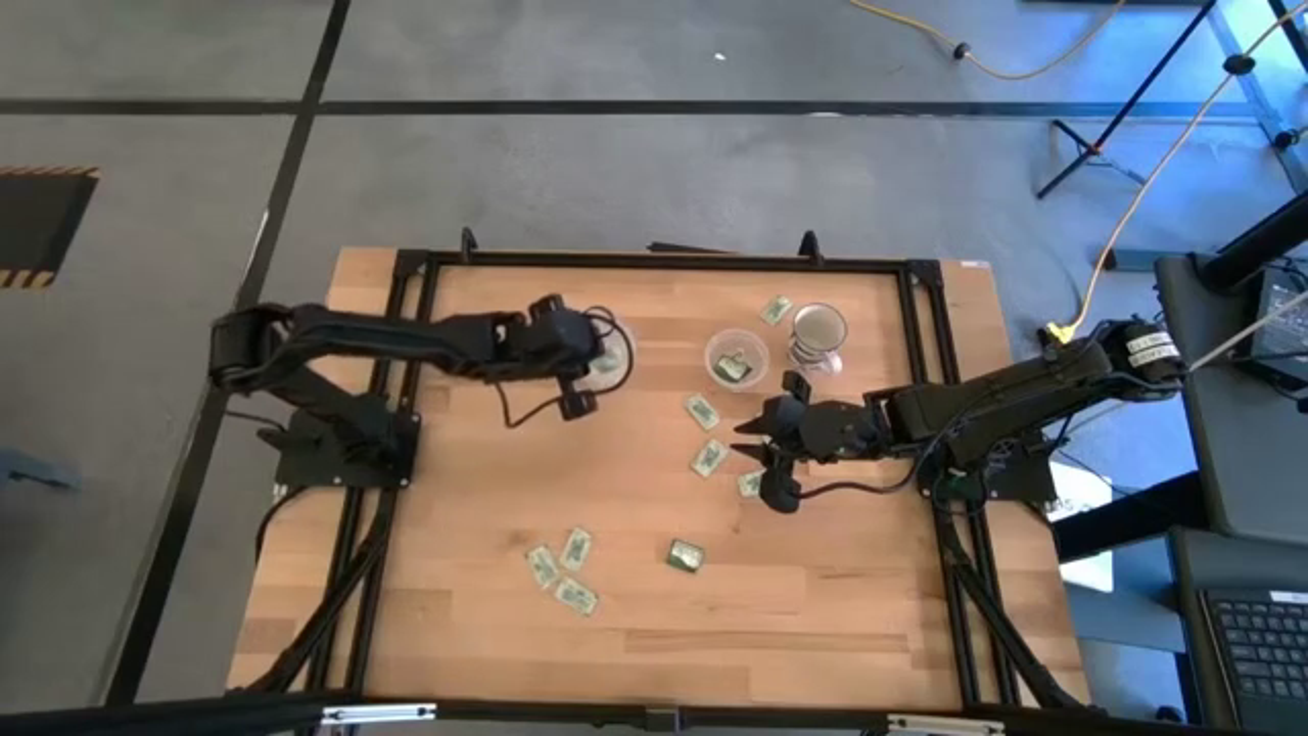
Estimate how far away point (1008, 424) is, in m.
0.861
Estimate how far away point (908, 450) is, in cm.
74.9
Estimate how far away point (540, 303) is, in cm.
94.4
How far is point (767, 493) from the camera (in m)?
0.813
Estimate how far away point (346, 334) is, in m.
0.700
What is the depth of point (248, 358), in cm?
67.9
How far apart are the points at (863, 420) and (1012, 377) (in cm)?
17.1
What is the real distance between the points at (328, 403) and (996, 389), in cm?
79.8
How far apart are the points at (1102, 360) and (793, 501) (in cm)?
37.5
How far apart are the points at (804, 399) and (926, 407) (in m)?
0.174
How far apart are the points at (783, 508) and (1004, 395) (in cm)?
29.1
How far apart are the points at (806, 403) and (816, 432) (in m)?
0.154
